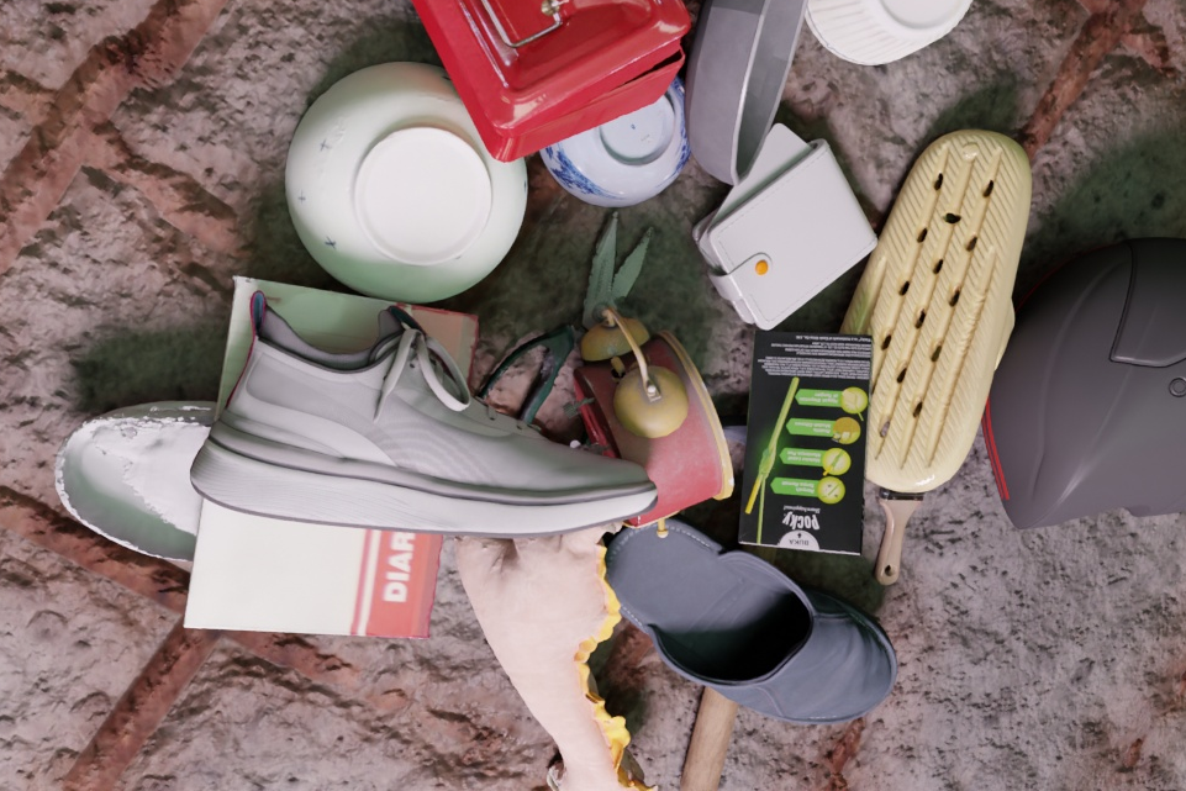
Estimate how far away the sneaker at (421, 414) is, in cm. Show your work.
Edge pixels: (202, 443), (657, 493)
Real size parallel to the image plane ≈ 26.4 cm
Size in the image = √((657 - 202)² + (493 - 443)²) = 458 px
Focal length ≈ 1130 px
Depth = focal length × real size / size in the image = 1130 × 26.4 / 458 = 65.1 cm
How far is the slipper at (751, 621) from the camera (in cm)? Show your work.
Edge pixels: (606, 551), (889, 694)
Real size parallel to the image plane ≈ 22.5 cm
Size in the image = √((889 - 606)² + (694 - 551)²) = 317 px
Depth = focal length × real size / size in the image = 1130 × 22.5 / 317 = 80.2 cm
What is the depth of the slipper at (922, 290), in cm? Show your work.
Edge pixels: (996, 132), (874, 485)
Real size parallel to the image plane ≈ 26.8 cm
Size in the image = √((996 - 874)² + (485 - 132)²) = 373 px
Depth = focal length × real size / size in the image = 1130 × 26.8 / 373 = 81.2 cm
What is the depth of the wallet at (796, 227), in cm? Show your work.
Edge pixels: (710, 279), (844, 175)
Real size parallel to the image plane ≈ 11.8 cm
Size in the image = √((844 - 710)² + (279 - 175)²) = 170 px
Depth = focal length × real size / size in the image = 1130 × 11.8 / 170 = 78.4 cm
